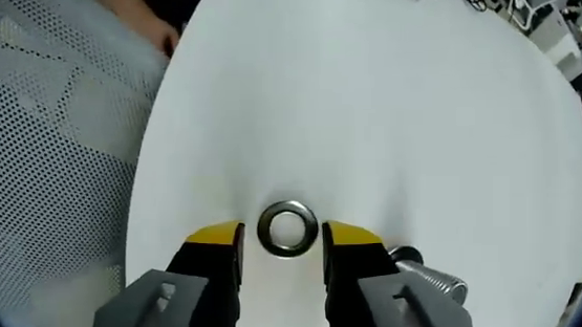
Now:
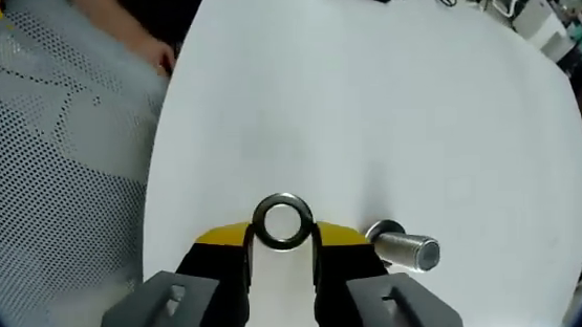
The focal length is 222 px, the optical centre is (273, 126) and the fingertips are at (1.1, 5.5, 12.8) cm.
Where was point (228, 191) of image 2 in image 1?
[225, 191]
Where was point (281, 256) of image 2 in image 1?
[284, 262]
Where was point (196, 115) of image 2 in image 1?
[195, 104]
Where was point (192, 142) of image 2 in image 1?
[189, 133]
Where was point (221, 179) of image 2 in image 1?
[218, 177]
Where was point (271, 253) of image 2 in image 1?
[273, 259]
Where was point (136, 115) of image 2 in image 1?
[130, 97]
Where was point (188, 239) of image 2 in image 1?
[178, 237]
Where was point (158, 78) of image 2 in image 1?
[158, 60]
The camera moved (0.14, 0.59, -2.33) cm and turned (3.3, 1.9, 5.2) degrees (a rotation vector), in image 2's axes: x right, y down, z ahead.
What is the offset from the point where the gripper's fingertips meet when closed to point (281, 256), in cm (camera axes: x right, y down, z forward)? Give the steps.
Match in image 1: (284, 262)
Lens distortion: too large to triangulate
Depth ≈ 14.0 cm
Right of the camera ≈ 0.6 cm
Down from the camera ≈ 9.3 cm
Offset = (right, down, depth) - fingertips = (0.6, 9.3, 14.0) - (1.1, 5.5, 12.8) = (-0.5, 3.8, 1.2) cm
Between the fingers? no
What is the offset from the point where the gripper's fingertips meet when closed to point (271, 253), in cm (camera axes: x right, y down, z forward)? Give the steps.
Match in image 1: (273, 259)
Lens distortion: too large to triangulate
Depth ≈ 14.1 cm
Right of the camera ≈ -0.2 cm
Down from the camera ≈ 9.1 cm
Offset = (right, down, depth) - fingertips = (-0.2, 9.1, 14.1) - (1.1, 5.5, 12.8) = (-1.3, 3.6, 1.3) cm
Between the fingers? no
